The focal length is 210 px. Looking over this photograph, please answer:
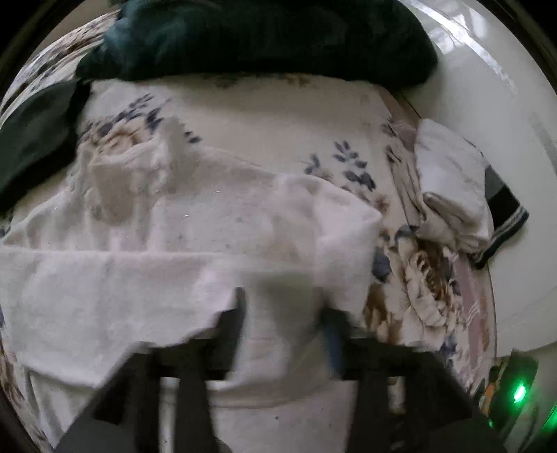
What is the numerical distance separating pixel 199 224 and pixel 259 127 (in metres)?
0.129

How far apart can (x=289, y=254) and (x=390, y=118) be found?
32.1 cm

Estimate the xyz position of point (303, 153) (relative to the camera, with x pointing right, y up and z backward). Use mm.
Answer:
(27, 90, -214)

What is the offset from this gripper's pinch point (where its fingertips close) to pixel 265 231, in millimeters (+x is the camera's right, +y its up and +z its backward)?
(-10, 40, -32)

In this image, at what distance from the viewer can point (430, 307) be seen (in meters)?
0.179

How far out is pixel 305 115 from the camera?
237 mm

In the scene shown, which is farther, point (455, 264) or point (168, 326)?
point (455, 264)

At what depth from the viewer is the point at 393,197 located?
0.228m

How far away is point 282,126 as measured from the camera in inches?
8.66

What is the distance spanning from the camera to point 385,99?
0.318 meters

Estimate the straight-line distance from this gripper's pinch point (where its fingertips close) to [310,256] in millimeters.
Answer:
43

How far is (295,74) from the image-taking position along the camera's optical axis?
0.884 feet

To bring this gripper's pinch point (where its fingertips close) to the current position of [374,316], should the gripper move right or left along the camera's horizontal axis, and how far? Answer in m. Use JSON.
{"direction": "right", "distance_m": 0.083}

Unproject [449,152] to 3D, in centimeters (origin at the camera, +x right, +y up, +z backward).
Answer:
(27.7, 13.8, -23.9)

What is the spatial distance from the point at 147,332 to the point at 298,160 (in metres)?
0.204

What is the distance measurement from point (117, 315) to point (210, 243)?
0.302ft

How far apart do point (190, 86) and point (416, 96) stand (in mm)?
517

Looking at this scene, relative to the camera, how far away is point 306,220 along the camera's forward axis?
17.2 cm

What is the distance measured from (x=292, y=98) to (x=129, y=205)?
0.779ft

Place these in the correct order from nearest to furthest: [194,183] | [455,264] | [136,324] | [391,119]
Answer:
[136,324]
[194,183]
[455,264]
[391,119]

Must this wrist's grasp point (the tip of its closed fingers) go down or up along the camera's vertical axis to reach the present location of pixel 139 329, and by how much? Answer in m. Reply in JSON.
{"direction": "down", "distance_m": 0.029}

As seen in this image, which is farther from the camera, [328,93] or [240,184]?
[328,93]

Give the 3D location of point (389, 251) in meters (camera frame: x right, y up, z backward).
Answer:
(0.108, -0.013, -0.189)

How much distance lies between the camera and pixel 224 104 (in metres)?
0.210

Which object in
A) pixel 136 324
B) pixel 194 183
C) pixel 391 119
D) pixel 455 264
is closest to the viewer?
pixel 136 324

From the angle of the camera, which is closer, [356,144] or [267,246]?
[267,246]

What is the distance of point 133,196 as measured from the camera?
14.5cm
